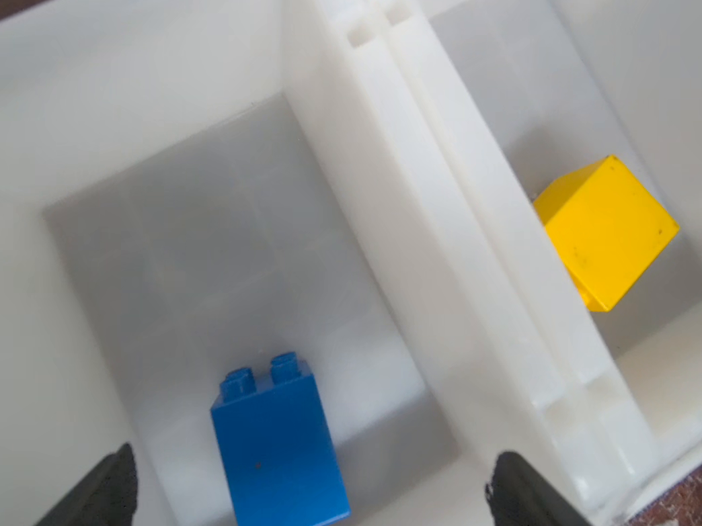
<question>is the spot at pixel column 72, row 390 behind the spot at pixel column 620, row 466 depth-wise
(a) Yes
(b) No</question>
<answer>a</answer>
<question>Note to self: check how much farther the blue brick at column 275, row 467 is from the camera than the spot at pixel column 355, row 99.
(a) 3.0 centimetres
(b) 5.7 centimetres
(c) 1.6 centimetres</question>
<answer>a</answer>
<question>Need the camera-distance difference: the spot at pixel column 536, row 143 minus the spot at pixel column 416, row 100.
(a) 8.7 centimetres
(b) 4.5 centimetres</question>
<answer>a</answer>
<question>What depth would a depth sensor at the camera report for the spot at pixel column 384, row 506?
(a) 27.6 centimetres
(b) 16.8 centimetres</question>
<answer>b</answer>
<question>Tell me the distance from the camera to the spot at pixel column 41, row 494.
(a) 9.6 centimetres
(b) 2.4 centimetres
(c) 4.8 centimetres
(d) 19.1 centimetres</question>
<answer>a</answer>
<question>how far between the spot at pixel column 41, row 494 and the spot at pixel column 416, row 100
(a) 22.2 centimetres
(b) 11.5 centimetres
(c) 5.9 centimetres
(d) 3.0 centimetres</question>
<answer>b</answer>
